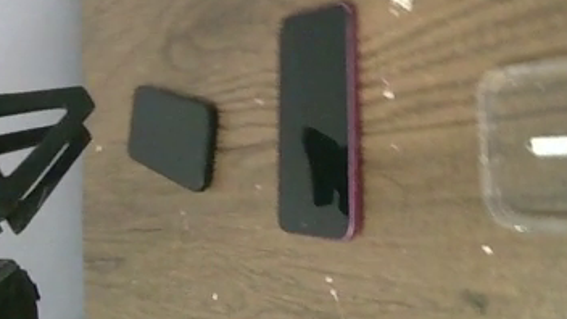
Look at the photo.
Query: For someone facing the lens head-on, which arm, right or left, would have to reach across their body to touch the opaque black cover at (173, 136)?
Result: left
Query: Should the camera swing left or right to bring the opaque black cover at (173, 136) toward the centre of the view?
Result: left
